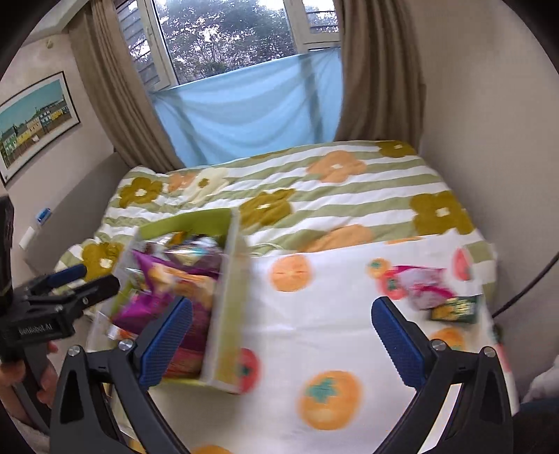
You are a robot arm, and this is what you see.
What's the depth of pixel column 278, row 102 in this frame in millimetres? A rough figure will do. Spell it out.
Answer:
One thousand two hundred fifty-five millimetres
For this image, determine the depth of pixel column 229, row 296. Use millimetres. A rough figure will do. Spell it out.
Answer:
Three hundred millimetres
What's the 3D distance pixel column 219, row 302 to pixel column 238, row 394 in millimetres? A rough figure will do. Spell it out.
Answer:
One hundred sixty-five millimetres
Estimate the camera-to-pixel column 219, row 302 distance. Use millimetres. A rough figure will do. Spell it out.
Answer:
Two hundred sixty-seven millimetres
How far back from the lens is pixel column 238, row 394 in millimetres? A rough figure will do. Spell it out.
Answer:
Two hundred seventy-one millimetres
